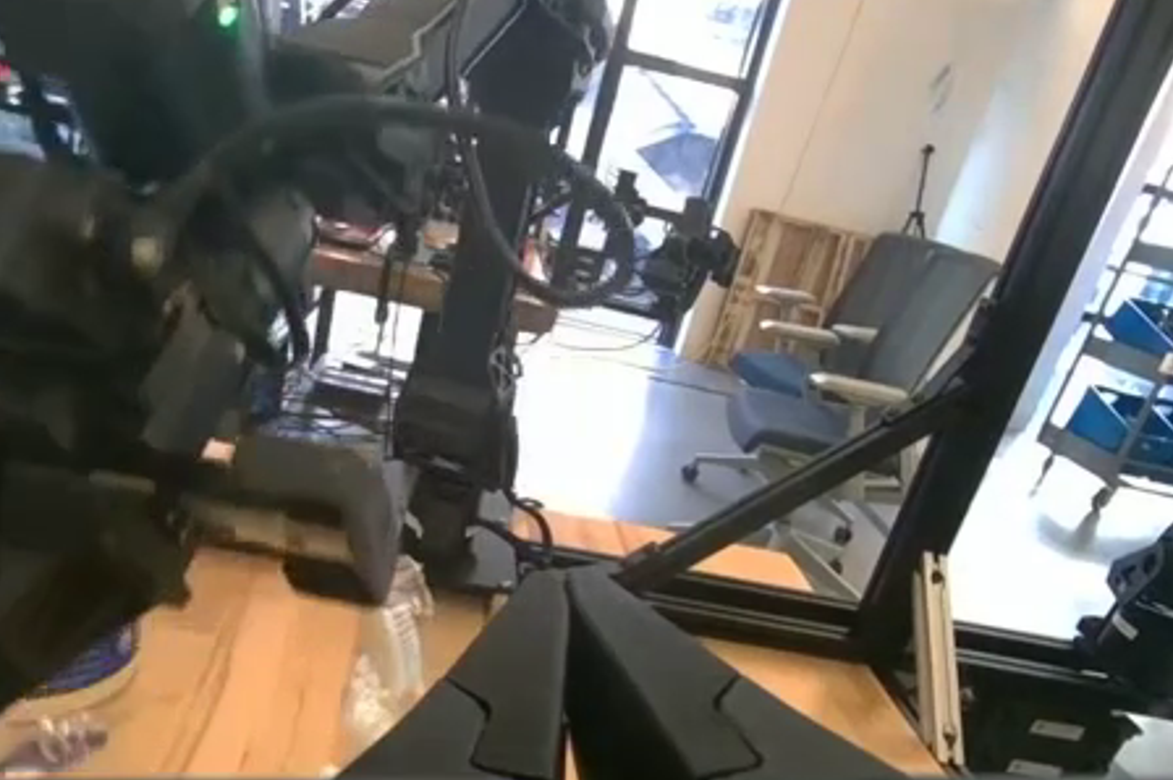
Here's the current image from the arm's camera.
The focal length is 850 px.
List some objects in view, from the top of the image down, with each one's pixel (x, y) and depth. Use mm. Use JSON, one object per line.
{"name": "gray office chair", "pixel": [836, 341], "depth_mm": 2724}
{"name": "gray office chair", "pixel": [776, 433], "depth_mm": 2423}

